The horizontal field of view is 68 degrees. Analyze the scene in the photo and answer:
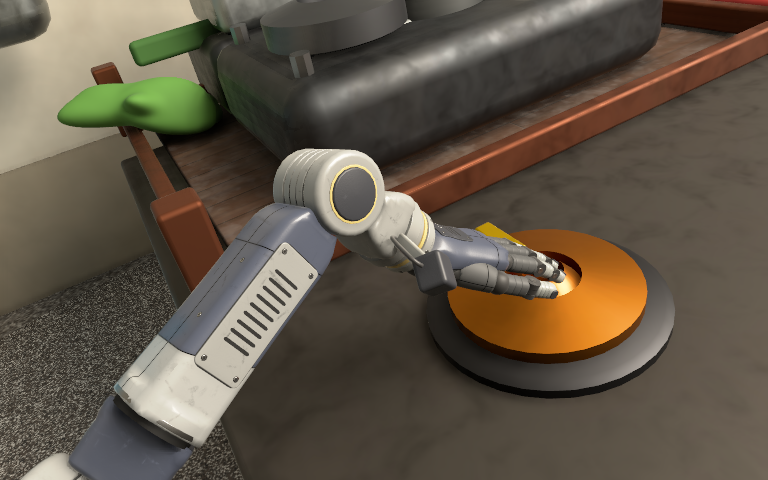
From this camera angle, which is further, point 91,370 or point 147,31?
point 147,31

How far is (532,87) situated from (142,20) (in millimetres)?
1708

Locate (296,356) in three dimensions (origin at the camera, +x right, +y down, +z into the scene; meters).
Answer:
(-0.110, 0.146, 0.716)

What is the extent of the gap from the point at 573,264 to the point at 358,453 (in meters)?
0.34

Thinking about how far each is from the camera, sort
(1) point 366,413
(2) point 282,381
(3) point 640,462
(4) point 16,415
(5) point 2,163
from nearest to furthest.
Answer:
1. (3) point 640,462
2. (1) point 366,413
3. (2) point 282,381
4. (4) point 16,415
5. (5) point 2,163

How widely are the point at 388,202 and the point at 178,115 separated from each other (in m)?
1.02

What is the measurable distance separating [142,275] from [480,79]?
1.90 m

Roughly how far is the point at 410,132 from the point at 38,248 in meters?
1.99

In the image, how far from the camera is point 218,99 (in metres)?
1.46

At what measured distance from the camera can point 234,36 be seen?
1.22 m

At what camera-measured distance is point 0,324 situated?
2.32m

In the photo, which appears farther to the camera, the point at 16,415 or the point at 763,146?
the point at 16,415

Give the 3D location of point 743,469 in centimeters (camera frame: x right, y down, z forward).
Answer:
(31.2, 19.9, 49.6)

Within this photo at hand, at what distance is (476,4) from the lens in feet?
3.68

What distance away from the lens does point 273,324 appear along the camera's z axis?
399 mm

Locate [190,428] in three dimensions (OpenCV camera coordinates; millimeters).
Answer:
(-123, 120, 364)

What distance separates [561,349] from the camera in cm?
59.8

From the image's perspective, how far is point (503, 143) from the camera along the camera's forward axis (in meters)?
0.94

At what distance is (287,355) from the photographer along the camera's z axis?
721 mm

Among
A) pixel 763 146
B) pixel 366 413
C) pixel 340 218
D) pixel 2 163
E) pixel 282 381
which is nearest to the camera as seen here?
pixel 340 218

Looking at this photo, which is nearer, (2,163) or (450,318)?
(450,318)

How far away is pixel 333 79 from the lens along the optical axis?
927mm

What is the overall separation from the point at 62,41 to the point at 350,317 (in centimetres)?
192.3
